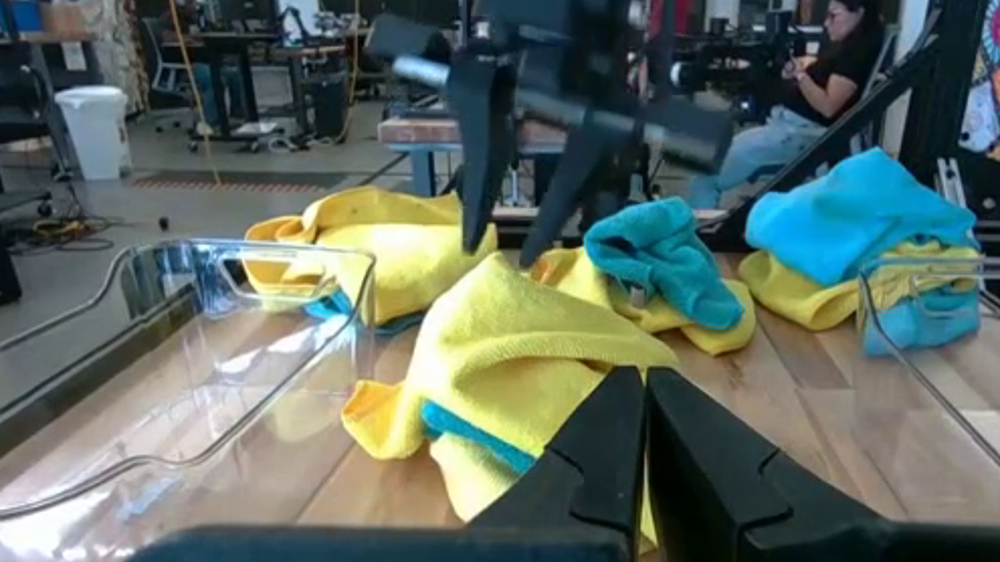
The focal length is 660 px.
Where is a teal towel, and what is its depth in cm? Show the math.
Position in the image: (829, 223)
Endpoints: (754, 246), (934, 192)
Span in pixels = √((934 − 754)² + (246 − 192)²) = 188 px
Real span ≈ 15.8 cm
Distance = focal length × real span ÷ span in pixels = 660 × 15.8 ÷ 188 = 55.5 cm
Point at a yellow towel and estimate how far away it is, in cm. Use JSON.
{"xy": [788, 292], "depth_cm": 58.1}
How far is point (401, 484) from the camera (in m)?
0.368
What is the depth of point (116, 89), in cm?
404.3
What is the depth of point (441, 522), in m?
0.341
